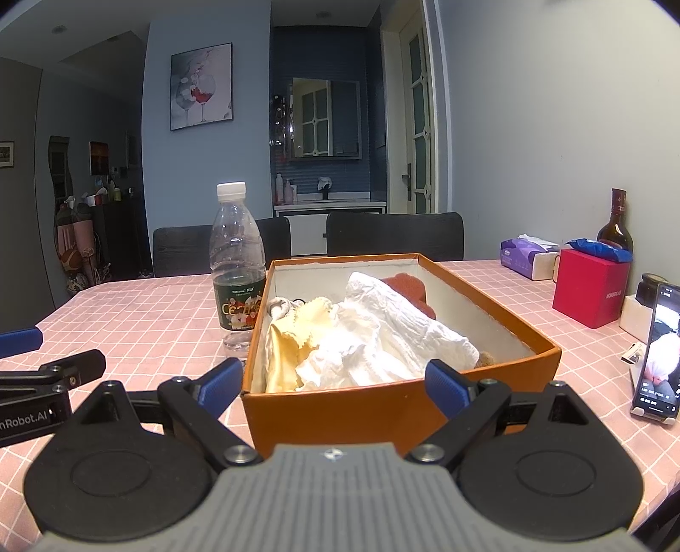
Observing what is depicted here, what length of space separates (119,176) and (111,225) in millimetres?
976

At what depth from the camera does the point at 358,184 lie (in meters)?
2.612

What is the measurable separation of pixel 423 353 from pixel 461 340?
2.9 cm

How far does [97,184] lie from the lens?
8.538 ft

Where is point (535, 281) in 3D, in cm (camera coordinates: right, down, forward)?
(49.7, -1.3, 67.9)

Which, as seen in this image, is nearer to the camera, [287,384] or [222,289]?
[287,384]

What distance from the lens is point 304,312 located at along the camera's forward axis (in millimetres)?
287

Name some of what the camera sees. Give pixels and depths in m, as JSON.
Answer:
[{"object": "table", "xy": [128, 314], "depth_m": 0.550}, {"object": "bottle", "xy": [238, 263], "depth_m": 0.333}, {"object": "orange box", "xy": [383, 408], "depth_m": 0.166}]

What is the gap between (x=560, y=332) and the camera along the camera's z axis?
431 mm

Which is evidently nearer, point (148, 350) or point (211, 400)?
point (211, 400)

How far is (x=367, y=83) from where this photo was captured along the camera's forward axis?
7.452ft

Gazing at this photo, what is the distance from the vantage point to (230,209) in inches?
12.91

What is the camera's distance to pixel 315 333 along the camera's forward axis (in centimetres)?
25.8

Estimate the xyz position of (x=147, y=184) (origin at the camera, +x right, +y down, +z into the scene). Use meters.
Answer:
(-1.301, -0.714, 1.872)

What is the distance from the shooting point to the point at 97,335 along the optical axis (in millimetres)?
462

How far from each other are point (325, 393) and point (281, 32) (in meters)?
2.939

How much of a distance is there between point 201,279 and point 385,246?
0.516 m

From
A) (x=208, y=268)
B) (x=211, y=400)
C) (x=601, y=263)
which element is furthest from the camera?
(x=208, y=268)
